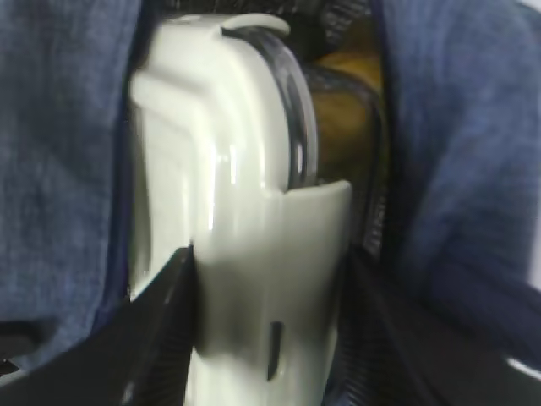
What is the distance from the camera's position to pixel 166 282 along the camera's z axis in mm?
95

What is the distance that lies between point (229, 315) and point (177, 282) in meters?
0.014

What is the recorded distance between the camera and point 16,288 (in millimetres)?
126

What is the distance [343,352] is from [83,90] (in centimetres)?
9.7

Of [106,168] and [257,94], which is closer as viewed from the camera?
[257,94]

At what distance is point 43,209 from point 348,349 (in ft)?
0.305

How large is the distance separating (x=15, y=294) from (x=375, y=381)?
10.9 centimetres

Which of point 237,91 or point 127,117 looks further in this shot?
point 127,117

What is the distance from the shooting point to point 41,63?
0.356ft

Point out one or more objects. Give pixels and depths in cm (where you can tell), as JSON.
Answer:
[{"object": "pear", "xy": [347, 118]}, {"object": "box", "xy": [246, 212], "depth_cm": 8.7}]

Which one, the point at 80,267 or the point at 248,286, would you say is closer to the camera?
the point at 248,286

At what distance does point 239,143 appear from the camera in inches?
3.37

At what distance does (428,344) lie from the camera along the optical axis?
7.2 cm

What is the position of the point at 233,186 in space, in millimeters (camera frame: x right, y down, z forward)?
(-8, 0, 87)

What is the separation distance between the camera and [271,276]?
90 millimetres

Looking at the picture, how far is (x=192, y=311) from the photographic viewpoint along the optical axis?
0.102m

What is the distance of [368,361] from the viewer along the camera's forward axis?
85mm

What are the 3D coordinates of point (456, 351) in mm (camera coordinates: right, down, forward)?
(31, 27, 70)
